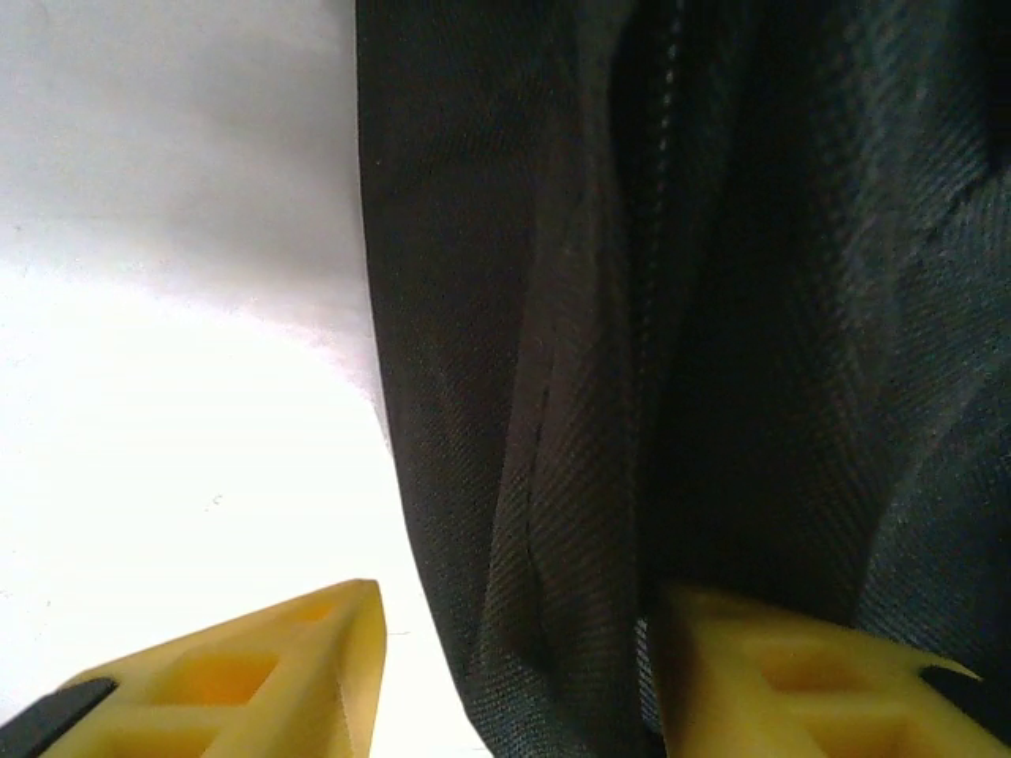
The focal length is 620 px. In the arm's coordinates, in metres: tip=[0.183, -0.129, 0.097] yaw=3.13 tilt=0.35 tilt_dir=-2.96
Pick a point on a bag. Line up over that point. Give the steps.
Bag: pixel (711, 316)
Going straight down, the gripper lands at: (516, 609)
Offset right in the picture ≈ 0.020 m
Offset up in the picture ≈ 0.046 m
Picture right, in the arm's axes = (cos(yaw), sin(yaw)) = (cos(3.13), sin(3.13)) = (-1.000, 0.012)
Picture up, in the arm's axes = (-sin(yaw), cos(yaw)) = (-0.012, -1.000)
Move = offset right × picture right + offset up × picture up = 0.020 × (-1.000, 0.012) + 0.046 × (-0.012, -1.000) = (-0.021, -0.046) m
Target = tip + move = (0.183, -0.129) + (-0.021, -0.046) = (0.162, -0.175) m
Length of the move = √((-0.021)² + (-0.046)²) = 0.051 m
Lined up before the move (within 0.02 m)? 0.051 ≥ 0.02, so no
